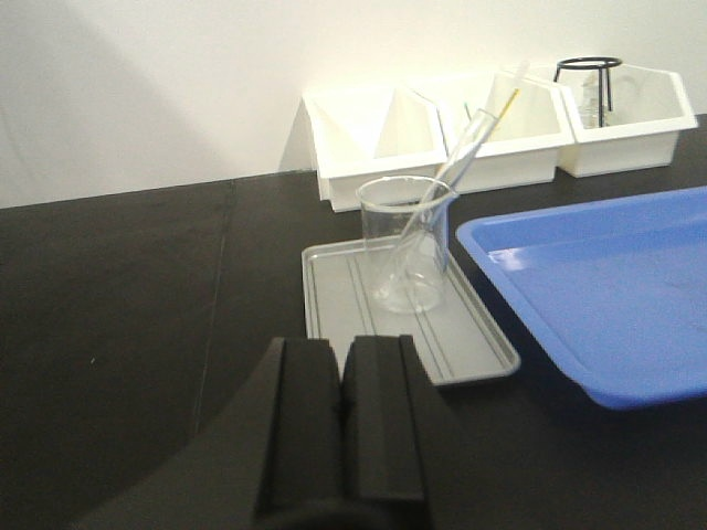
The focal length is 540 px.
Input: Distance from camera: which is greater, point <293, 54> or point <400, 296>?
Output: point <293, 54>
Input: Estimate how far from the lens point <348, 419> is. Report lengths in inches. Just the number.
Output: 3.8
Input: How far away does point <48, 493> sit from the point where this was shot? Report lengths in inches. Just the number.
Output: 12.7
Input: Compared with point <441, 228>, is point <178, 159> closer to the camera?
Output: no
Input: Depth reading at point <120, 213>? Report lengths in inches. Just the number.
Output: 29.7
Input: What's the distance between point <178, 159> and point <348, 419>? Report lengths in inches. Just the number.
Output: 31.5
